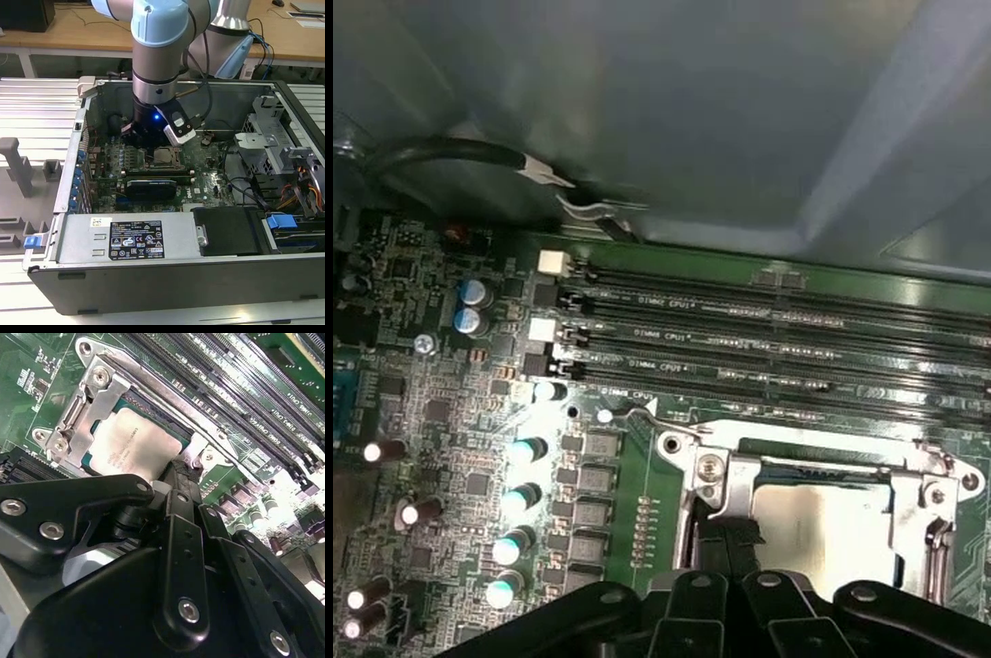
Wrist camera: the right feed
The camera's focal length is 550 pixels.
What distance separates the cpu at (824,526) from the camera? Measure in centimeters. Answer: Close to 15.8 centimeters.
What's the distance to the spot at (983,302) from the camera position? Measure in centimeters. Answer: Around 16.9 centimeters.
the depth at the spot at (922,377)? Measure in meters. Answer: I'd estimate 0.168 meters.
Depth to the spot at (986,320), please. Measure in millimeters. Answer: Its depth is about 168 millimeters.
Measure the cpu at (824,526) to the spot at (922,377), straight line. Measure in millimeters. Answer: About 56 millimeters, straight-line.
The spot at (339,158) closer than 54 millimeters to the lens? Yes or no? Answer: No
